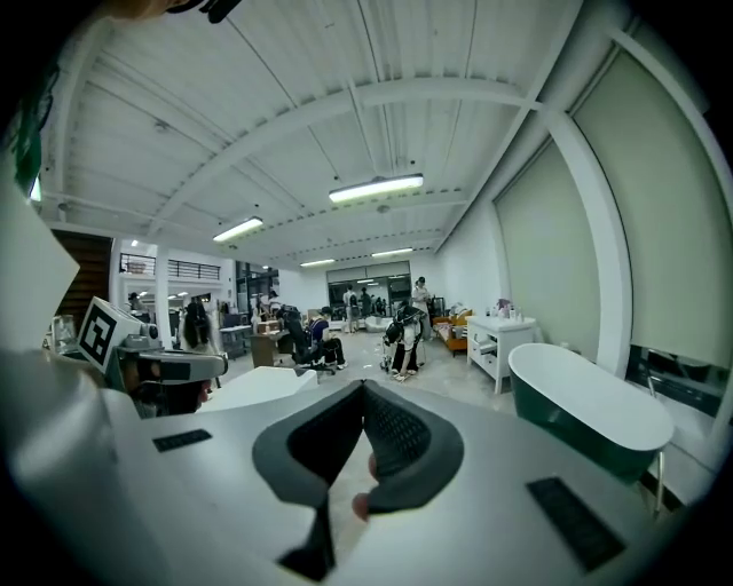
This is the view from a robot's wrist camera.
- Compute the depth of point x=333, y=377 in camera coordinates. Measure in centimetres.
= 256.3
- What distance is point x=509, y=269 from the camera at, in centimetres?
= 208.9
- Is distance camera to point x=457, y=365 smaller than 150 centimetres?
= no
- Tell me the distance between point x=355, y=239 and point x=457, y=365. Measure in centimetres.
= 391.2
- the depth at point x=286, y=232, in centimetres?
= 349.9
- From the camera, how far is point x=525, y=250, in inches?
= 65.9
